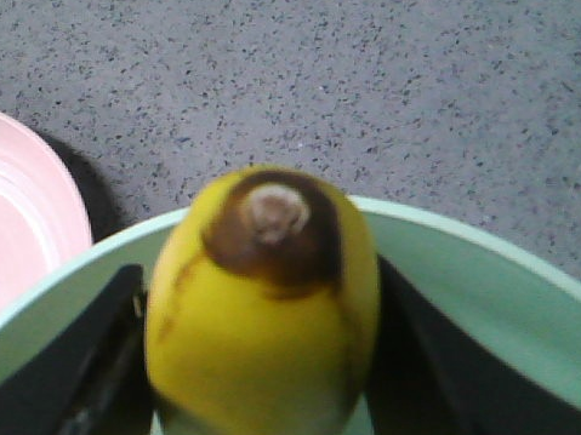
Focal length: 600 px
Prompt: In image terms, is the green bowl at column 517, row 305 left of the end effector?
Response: no

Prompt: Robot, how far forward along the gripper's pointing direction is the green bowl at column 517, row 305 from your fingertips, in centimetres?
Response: 2.6 cm

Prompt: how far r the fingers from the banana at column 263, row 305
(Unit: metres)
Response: 0.041 m

